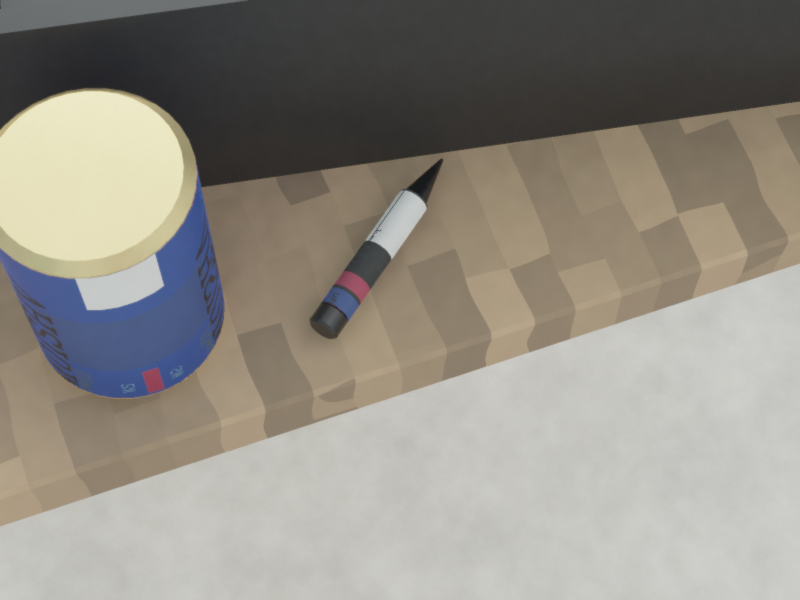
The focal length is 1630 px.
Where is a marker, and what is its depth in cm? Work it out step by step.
Location: (374, 256)
Edges: (367, 237), (393, 255)
Size in pixels = √((393 − 367)² + (255 − 237)²) = 32 px
True size ≈ 1.3 cm
Distance = focal length × true size / size in pixels = 1630 × 1.3 / 32 = 66.2 cm
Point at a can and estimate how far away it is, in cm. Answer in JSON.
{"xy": [109, 241], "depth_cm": 53.5}
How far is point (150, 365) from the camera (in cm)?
60.3
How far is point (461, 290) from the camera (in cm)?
65.1
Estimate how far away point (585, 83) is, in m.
0.651
